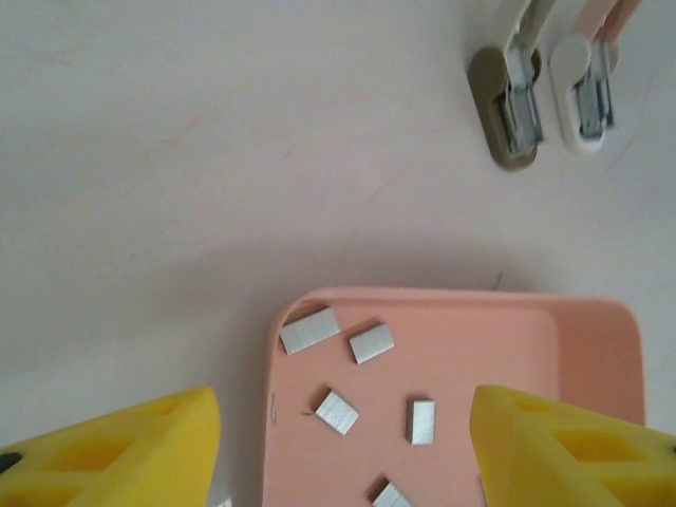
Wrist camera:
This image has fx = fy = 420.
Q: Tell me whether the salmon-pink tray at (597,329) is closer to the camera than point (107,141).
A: No.
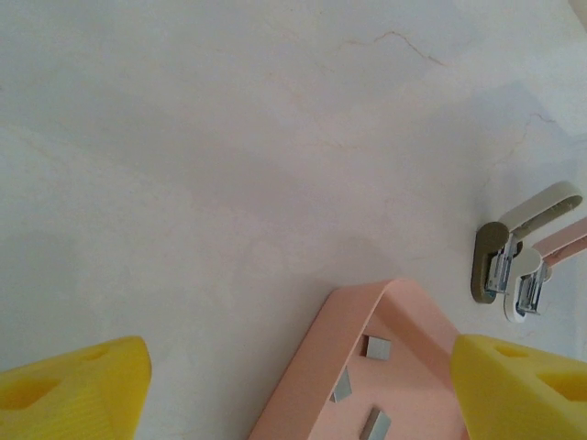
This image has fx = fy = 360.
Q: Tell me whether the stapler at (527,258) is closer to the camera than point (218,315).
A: No.
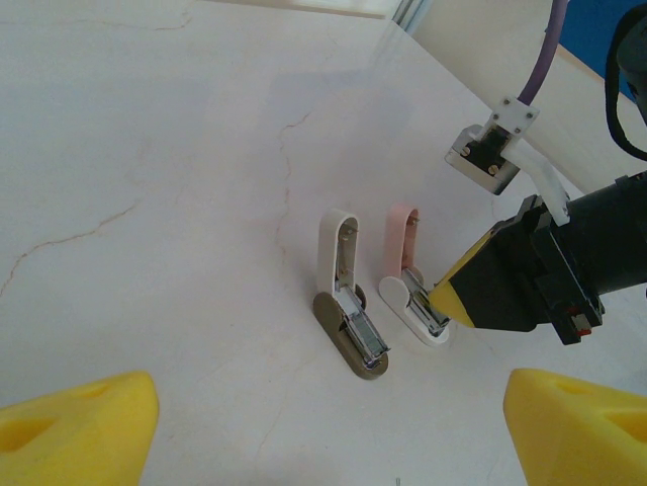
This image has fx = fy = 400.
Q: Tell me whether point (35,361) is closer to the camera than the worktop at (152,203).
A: Yes.
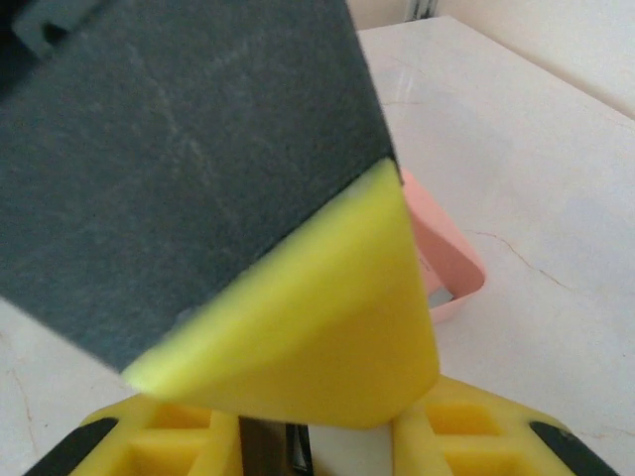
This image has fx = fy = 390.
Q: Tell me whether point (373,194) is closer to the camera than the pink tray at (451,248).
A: Yes.
